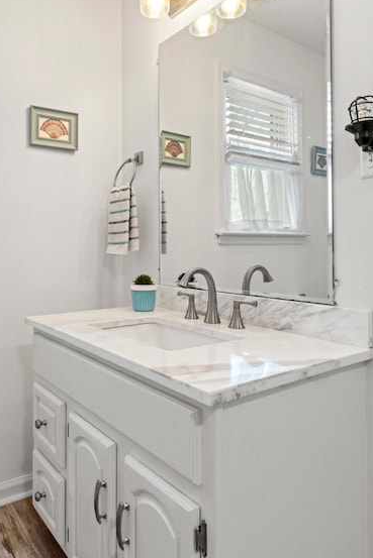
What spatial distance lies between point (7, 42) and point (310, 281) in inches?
61.7

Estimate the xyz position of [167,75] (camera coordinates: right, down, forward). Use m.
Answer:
(-0.09, -0.87, 1.82)

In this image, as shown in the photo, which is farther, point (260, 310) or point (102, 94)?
point (102, 94)

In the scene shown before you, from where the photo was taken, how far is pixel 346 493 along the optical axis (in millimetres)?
1179

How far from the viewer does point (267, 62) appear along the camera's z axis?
56.2 inches

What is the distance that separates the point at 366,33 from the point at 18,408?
184cm

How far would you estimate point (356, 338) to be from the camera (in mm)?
1230

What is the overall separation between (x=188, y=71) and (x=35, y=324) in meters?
1.15

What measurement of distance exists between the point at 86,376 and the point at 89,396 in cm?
5

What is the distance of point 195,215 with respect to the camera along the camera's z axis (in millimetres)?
1736

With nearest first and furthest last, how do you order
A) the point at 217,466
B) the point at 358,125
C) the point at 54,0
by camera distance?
the point at 217,466 < the point at 358,125 < the point at 54,0

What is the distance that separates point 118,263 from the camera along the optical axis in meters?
2.16

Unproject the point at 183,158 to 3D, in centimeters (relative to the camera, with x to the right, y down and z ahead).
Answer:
(-2, -49, 177)

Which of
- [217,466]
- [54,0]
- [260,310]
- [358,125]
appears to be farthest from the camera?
[54,0]

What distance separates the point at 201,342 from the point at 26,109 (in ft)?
4.14

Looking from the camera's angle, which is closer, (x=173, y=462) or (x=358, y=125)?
(x=173, y=462)

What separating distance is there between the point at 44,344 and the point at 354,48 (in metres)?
1.31

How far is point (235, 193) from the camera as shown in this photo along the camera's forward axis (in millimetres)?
1569

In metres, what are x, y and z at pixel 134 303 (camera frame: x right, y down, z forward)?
(-0.22, 0.10, 1.78)

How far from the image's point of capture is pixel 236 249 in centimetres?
158

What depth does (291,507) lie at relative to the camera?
1.02m

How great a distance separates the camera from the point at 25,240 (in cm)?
185

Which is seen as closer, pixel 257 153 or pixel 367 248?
pixel 367 248
